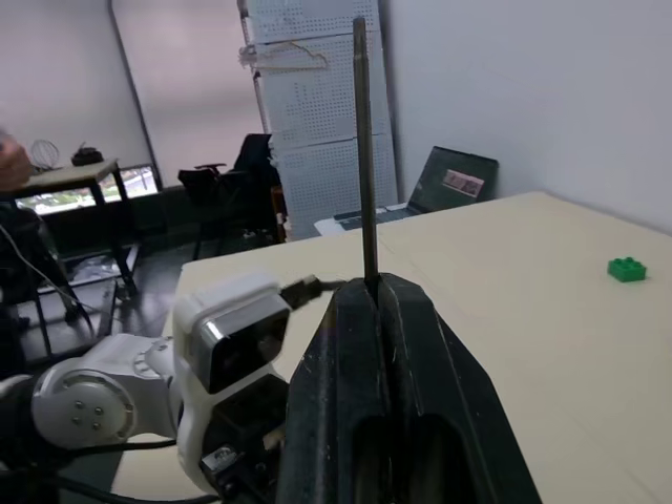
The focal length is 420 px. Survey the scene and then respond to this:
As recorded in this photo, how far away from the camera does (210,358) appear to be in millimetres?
172

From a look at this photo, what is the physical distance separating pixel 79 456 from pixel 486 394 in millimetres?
281

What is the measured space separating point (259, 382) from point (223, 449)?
35 millimetres

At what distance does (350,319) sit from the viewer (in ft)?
0.247

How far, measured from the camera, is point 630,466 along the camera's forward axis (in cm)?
29.4

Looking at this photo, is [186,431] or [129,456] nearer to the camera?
[186,431]

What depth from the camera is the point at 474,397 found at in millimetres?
62

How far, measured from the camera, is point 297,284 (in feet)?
0.694

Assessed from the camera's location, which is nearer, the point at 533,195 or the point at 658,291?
the point at 658,291

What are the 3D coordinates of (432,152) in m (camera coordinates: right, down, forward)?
(0.311, -0.311, 1.260)

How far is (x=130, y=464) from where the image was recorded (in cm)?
36.1

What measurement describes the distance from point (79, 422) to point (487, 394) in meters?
0.262

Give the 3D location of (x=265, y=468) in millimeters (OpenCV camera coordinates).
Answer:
(-28, 93, 179)

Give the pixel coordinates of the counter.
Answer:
[567, 314]

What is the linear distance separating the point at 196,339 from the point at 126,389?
0.105m

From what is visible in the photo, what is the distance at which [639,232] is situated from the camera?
625 mm

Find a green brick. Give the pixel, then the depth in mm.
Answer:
(628, 270), 500 mm

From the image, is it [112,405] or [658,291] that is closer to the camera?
[112,405]

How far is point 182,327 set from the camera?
176mm
